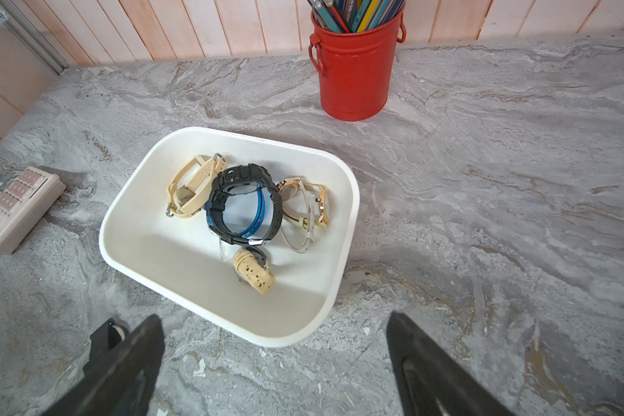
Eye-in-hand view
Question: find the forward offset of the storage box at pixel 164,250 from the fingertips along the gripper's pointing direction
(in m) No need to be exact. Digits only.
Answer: 0.18

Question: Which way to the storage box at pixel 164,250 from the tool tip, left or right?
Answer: left

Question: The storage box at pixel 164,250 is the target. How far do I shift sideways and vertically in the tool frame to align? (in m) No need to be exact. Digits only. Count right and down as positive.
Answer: -0.14, 0.12

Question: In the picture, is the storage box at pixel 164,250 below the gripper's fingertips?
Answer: no

